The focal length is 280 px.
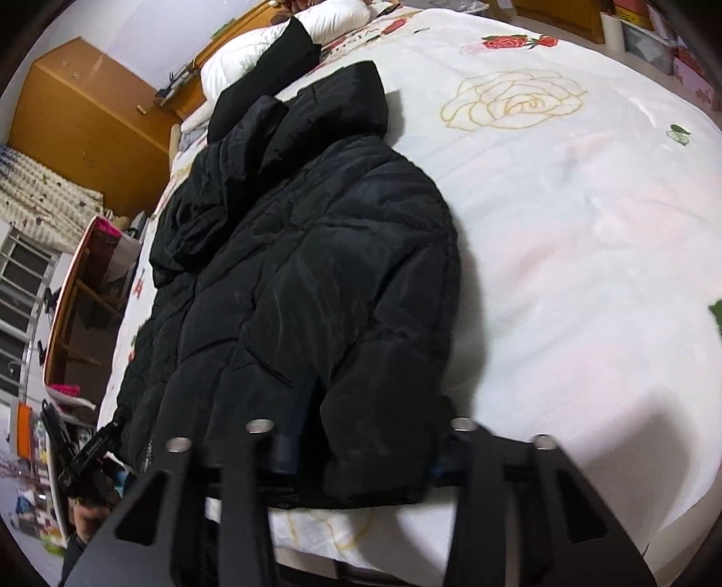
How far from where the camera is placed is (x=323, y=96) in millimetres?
260

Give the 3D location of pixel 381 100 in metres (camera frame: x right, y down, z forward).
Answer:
(0.026, -0.234, 0.259)

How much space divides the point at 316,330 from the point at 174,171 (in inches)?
64.12

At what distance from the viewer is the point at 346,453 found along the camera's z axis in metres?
0.08

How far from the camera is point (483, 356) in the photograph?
11.2 cm

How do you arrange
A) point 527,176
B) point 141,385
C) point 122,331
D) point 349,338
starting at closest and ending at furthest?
point 349,338 < point 527,176 < point 141,385 < point 122,331

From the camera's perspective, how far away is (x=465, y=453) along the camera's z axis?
6.8cm

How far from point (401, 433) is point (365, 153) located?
198mm

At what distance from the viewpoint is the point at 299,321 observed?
122 millimetres

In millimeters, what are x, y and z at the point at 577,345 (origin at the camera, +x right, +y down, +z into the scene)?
(87, 17, 85)

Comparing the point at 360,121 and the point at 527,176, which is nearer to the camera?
the point at 527,176

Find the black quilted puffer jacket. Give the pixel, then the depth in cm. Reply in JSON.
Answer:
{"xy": [316, 270], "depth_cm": 12.5}

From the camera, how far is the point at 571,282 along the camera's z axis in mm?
100

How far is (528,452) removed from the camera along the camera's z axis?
0.06 metres

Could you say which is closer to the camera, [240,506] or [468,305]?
[240,506]

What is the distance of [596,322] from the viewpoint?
0.272 ft

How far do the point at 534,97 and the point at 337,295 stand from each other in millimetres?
309

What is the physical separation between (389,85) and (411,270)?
43.8cm
